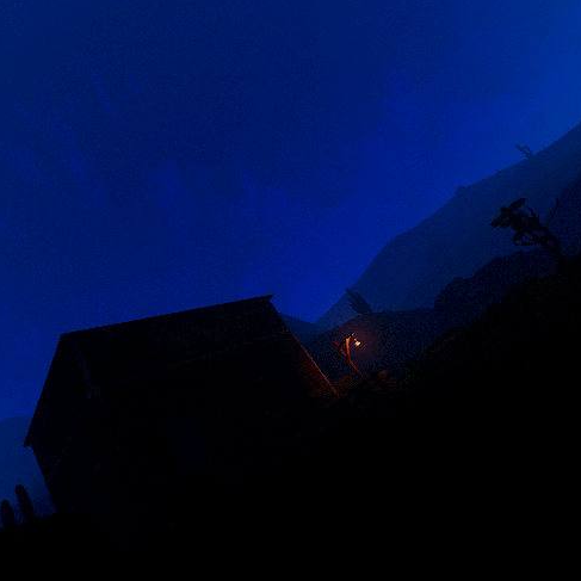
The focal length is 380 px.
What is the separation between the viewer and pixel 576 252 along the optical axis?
26.0m

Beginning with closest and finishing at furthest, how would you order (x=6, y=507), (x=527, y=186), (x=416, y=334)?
(x=6, y=507) → (x=416, y=334) → (x=527, y=186)

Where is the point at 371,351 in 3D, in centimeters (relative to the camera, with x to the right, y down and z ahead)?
(705, 546, 3415)

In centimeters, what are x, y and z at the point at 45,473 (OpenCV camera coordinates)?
(-1055, 789, 1543)

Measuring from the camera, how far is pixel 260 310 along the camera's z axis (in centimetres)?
1898

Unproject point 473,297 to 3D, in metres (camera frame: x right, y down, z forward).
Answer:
(13.62, 0.63, 29.85)

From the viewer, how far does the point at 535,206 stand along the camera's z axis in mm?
58111

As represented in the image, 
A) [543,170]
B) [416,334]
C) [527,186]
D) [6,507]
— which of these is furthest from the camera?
[543,170]

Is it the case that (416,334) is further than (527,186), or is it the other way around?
(527,186)

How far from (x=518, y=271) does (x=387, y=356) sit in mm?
11563

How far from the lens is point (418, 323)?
39292 mm

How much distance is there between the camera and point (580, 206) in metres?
39.4

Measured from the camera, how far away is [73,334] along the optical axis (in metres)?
12.0

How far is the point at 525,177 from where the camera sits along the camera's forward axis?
7920 centimetres

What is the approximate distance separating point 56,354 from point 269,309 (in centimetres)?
991

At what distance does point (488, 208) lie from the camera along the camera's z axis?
269 ft

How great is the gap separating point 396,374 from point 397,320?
13.2m

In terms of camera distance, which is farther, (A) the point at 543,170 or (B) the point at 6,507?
(A) the point at 543,170

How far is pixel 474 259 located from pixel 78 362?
2461 inches

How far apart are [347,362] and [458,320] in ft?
50.8

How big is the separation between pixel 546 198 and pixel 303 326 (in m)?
39.1

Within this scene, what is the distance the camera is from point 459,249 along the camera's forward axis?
66.5 metres
